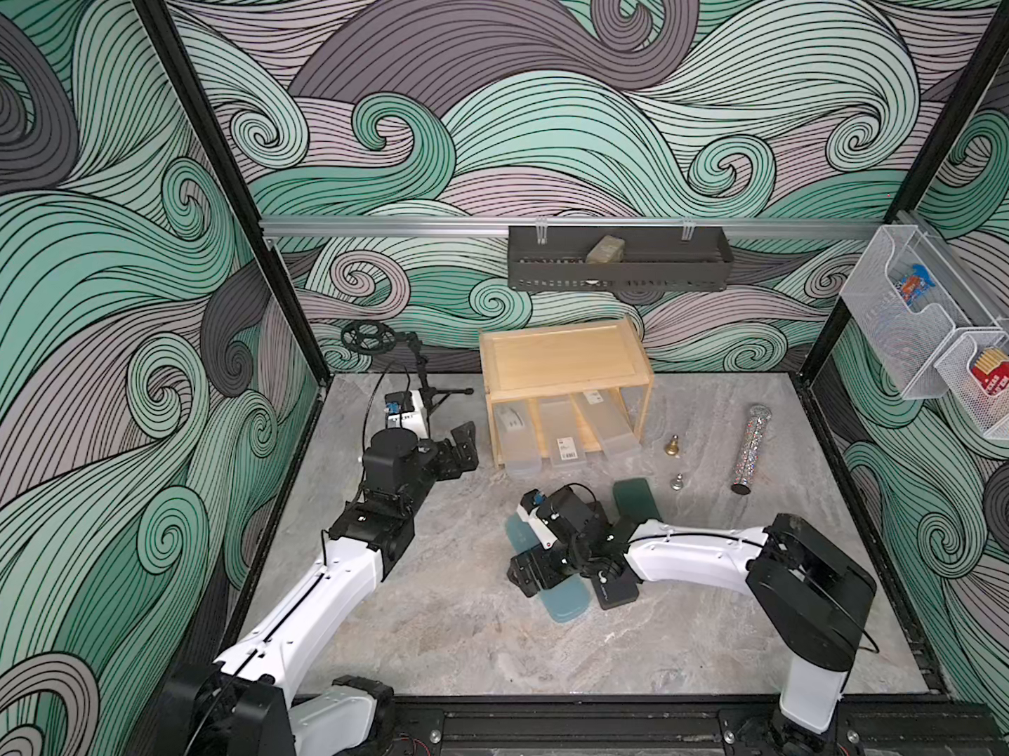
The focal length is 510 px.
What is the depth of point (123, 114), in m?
0.690
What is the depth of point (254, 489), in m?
0.993
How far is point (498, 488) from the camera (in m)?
1.034
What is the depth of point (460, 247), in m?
1.031
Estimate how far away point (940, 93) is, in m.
0.811
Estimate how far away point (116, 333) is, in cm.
67.5
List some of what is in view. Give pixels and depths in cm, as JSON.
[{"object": "beige block in tray", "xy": [608, 249], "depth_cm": 92.8}, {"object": "black base rail", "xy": [897, 732], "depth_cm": 76.1}, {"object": "blue red packet", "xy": [913, 285], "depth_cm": 85.4}, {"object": "black mini tripod stand", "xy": [364, 336], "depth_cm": 95.0}, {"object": "red box of sticks", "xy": [996, 371], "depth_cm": 67.6}]
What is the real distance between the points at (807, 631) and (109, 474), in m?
0.838
